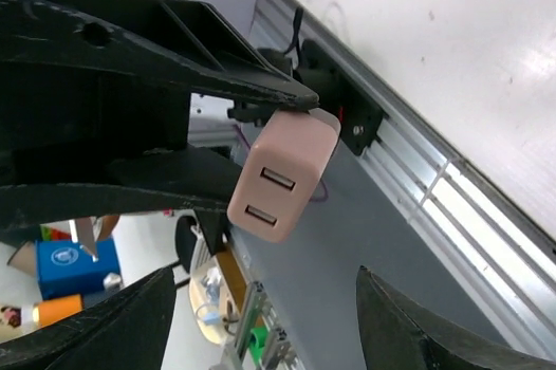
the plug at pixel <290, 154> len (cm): 5
